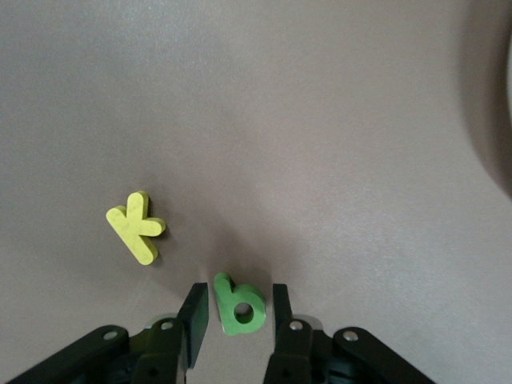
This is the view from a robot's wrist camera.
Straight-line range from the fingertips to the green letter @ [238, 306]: 0.4 centimetres.
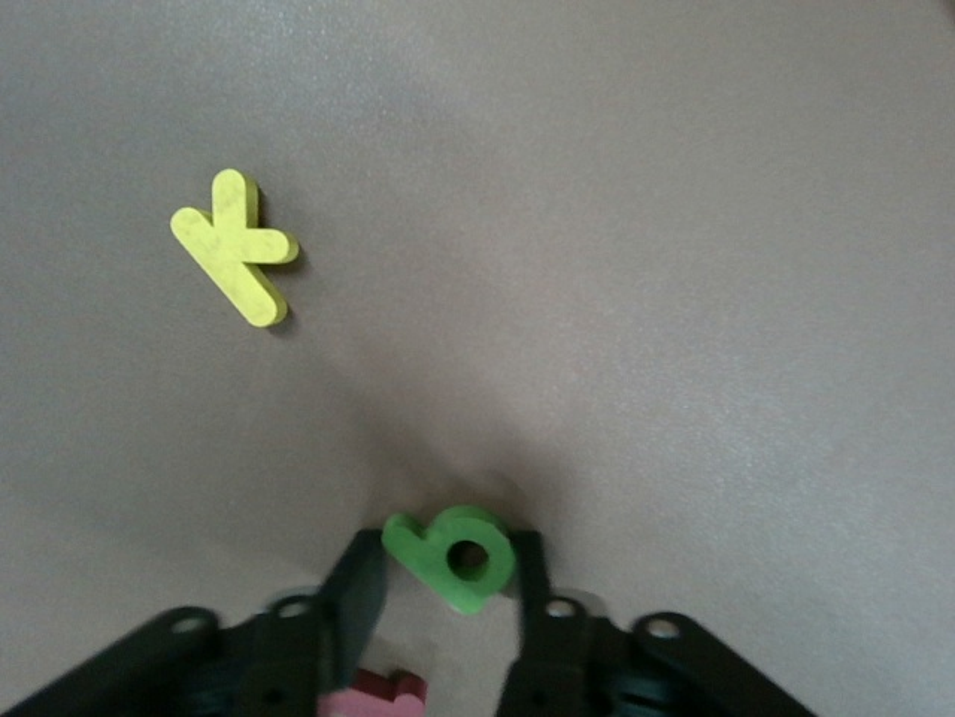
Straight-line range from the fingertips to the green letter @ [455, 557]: 1.8 centimetres.
